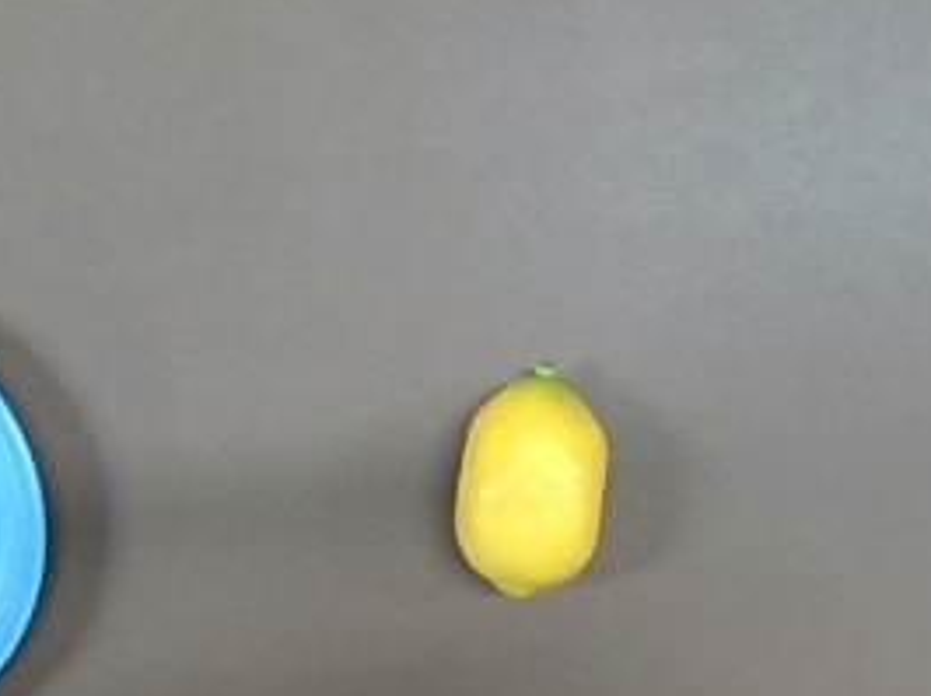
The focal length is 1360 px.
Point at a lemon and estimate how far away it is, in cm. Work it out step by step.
Pixel: (526, 484)
Endpoints: (522, 597), (541, 367)
Span in the image = sqrt((541 - 522)^2 + (597 - 367)^2) = 231 px
Real span ≈ 9.1 cm
Distance = focal length * real span / span in the image = 1360 * 9.1 / 231 = 53.6 cm
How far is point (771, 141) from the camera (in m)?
0.549
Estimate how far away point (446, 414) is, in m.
0.569
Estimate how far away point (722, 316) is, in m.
0.561
